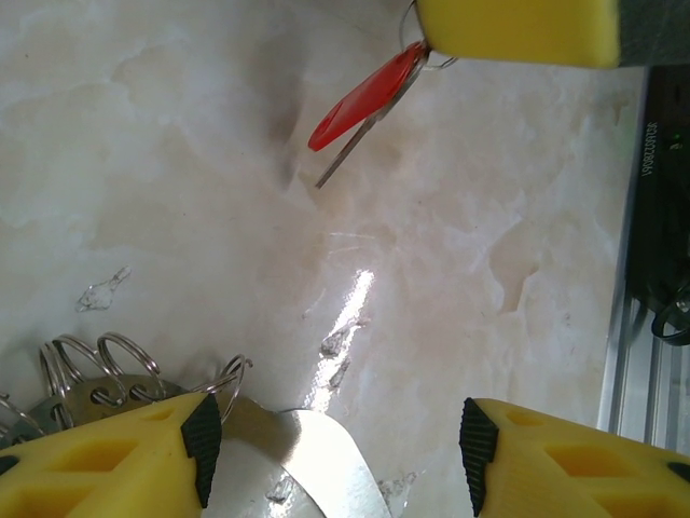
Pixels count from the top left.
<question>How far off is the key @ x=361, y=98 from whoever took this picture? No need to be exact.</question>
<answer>Roughly 11 centimetres from the viewpoint.</answer>
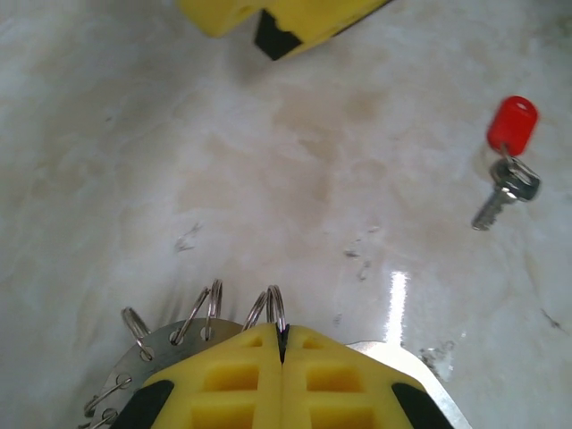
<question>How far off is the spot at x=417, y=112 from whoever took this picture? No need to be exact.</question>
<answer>Roughly 20 centimetres from the viewpoint.</answer>
